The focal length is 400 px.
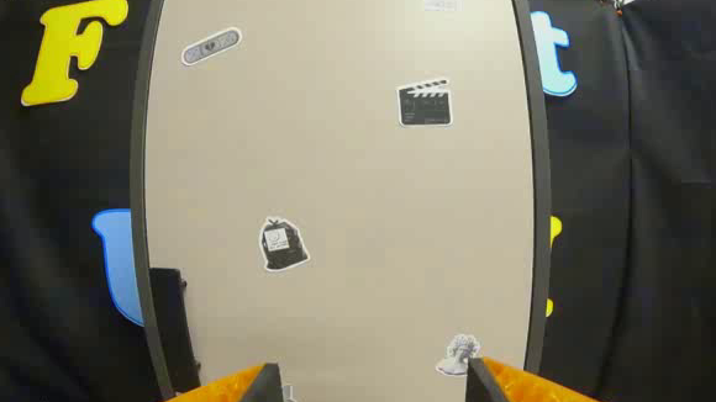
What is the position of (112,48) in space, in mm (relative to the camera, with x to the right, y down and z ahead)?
(-568, -396, 745)

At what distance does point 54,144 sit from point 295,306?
76.4 centimetres

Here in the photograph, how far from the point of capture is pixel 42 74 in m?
0.707

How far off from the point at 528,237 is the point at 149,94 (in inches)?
15.17

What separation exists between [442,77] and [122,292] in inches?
29.37

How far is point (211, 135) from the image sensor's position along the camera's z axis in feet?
1.117

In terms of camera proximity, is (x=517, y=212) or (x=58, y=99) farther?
(x=58, y=99)

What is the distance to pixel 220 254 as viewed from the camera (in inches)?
13.43

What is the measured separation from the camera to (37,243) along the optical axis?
67.9 cm

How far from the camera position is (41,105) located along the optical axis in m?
0.705

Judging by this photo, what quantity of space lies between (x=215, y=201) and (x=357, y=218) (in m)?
0.126

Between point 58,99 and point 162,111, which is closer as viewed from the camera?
point 162,111

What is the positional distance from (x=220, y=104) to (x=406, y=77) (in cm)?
16.8

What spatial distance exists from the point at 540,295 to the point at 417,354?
130mm

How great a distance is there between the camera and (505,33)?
33.7 centimetres

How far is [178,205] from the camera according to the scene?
0.340m

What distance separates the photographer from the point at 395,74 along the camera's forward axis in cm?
33.8

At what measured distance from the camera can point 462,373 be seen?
343 mm

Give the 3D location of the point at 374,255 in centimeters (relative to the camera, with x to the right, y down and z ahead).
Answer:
(1.4, 5.4, 34.1)

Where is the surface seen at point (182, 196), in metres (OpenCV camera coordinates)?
(-0.158, -0.004, 0.340)
